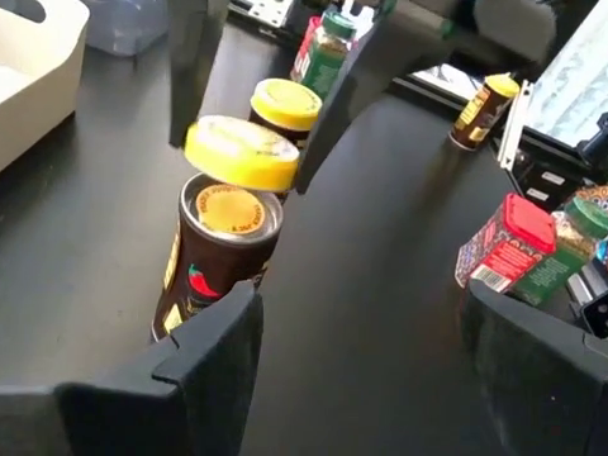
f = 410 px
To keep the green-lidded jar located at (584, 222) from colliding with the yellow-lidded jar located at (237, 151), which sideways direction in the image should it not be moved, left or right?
Left.

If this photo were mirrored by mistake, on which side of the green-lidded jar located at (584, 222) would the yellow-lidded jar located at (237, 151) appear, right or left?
Right.

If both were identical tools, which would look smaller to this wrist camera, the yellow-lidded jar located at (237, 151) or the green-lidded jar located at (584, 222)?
The green-lidded jar.

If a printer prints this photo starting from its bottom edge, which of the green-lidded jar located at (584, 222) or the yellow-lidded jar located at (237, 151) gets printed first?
The green-lidded jar.

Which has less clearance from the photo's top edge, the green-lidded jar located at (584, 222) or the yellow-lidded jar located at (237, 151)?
The yellow-lidded jar.

